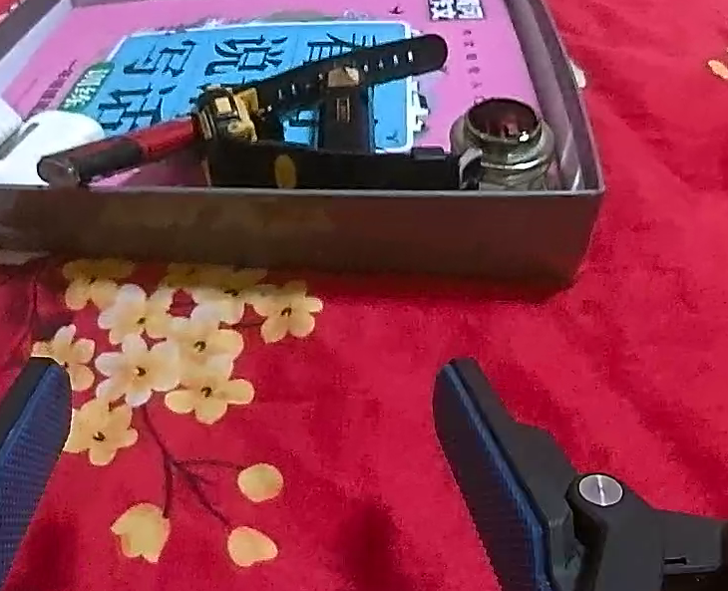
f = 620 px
spatial distance the black-and-yellow watch near [320, 128] to the point at [266, 422] ... 11 cm
camera depth of the black-and-yellow watch near [320, 128] ... 22 cm
the point at [421, 522] to the small metal jar near [506, 142] straight line ... 12 cm
depth reading for the red lighter near [130, 155] ... 20 cm
the small metal jar near [506, 142] depth estimate ... 19 cm
lens-to-grey cardboard tray near [320, 232] distance ... 20 cm
depth to the point at [390, 208] ... 19 cm
